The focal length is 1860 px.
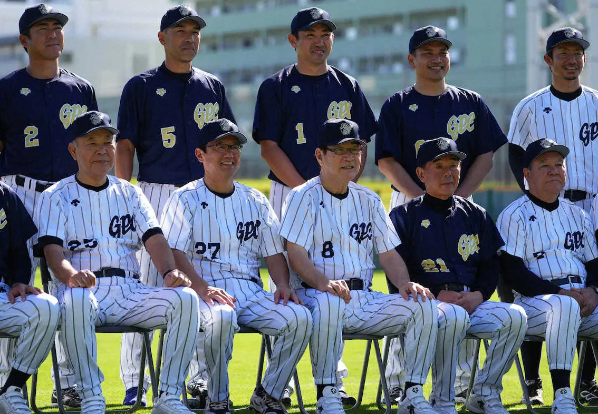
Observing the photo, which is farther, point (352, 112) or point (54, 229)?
point (352, 112)

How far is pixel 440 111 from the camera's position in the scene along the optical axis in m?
12.7

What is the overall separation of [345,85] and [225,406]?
329 centimetres

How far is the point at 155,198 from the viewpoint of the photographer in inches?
492

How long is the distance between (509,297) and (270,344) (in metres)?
1.69

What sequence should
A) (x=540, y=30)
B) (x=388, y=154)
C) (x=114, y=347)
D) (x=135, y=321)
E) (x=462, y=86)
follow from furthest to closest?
(x=462, y=86)
(x=540, y=30)
(x=114, y=347)
(x=388, y=154)
(x=135, y=321)

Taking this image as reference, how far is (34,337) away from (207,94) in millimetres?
3294

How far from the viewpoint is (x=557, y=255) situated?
1171cm

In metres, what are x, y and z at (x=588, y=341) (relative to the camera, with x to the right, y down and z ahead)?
(1.94, 0.91, 12.50)

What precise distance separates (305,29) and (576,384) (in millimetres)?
3043

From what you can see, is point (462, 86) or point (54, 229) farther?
point (462, 86)

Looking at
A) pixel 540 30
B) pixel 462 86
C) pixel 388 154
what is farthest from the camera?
pixel 462 86

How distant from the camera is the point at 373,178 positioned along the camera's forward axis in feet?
176

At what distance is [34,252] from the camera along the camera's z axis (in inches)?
425

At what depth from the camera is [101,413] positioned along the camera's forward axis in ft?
32.2

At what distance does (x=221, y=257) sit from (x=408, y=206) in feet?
4.45

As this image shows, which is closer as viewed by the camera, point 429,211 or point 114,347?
point 429,211

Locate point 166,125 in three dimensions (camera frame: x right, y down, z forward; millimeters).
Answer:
(-886, -546, 12479)

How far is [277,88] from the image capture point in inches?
504

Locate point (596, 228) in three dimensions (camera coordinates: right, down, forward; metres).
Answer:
(1.93, 0.14, 12.08)

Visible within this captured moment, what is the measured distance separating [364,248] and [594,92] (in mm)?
2604

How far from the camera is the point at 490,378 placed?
10.9m

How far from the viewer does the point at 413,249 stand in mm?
11577
